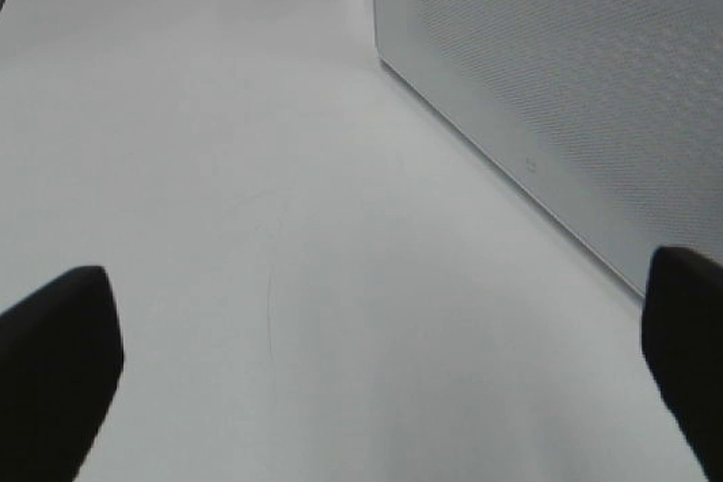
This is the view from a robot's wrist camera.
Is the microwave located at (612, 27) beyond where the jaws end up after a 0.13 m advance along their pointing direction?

yep

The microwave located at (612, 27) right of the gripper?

yep

